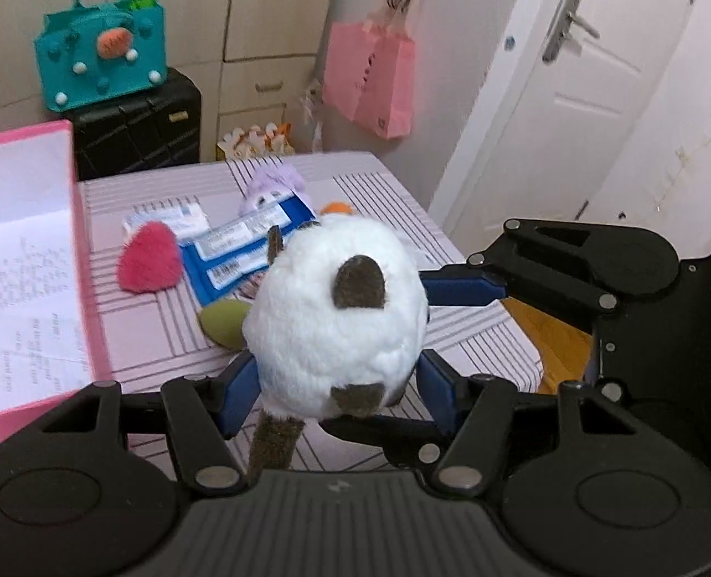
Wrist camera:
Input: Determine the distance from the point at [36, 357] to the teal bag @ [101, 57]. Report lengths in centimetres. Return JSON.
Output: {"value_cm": 70.6}
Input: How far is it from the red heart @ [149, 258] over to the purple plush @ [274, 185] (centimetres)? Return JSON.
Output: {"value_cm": 15.6}
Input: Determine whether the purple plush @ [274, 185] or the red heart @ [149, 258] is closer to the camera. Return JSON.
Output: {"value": "red heart"}
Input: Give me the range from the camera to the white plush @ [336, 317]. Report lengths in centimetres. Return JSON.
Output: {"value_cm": 12.6}
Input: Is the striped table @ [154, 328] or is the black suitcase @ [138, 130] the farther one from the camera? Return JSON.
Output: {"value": "black suitcase"}
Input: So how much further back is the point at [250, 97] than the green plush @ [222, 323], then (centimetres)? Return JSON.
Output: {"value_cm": 86.9}
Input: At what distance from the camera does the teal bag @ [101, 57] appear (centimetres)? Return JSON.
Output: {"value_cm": 63.3}
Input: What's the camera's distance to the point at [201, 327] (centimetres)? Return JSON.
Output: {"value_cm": 32.5}
